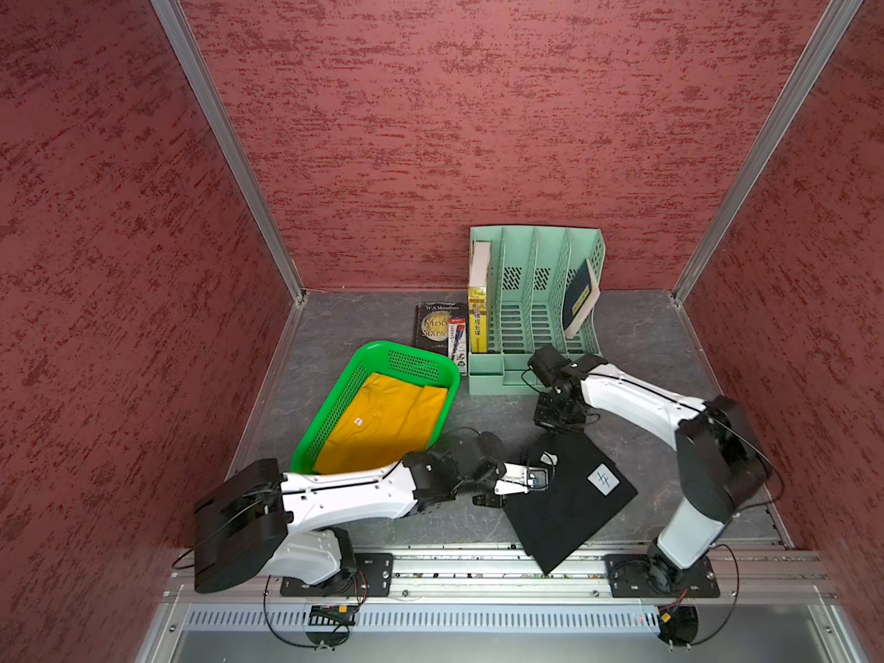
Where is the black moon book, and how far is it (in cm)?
(432, 317), 114.0 cm
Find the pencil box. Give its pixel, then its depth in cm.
(457, 328), 109.3 cm
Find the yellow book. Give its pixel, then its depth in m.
(478, 284), 0.871 m
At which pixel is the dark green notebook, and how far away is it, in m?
(579, 296), 1.042 m
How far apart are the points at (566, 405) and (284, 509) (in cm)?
48.5
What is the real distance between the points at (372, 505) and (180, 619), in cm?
53.4
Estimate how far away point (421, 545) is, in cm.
80.2
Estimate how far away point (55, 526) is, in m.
0.54
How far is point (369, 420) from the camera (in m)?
0.92
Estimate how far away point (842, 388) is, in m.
0.73
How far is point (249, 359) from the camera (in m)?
1.02
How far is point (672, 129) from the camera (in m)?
0.89
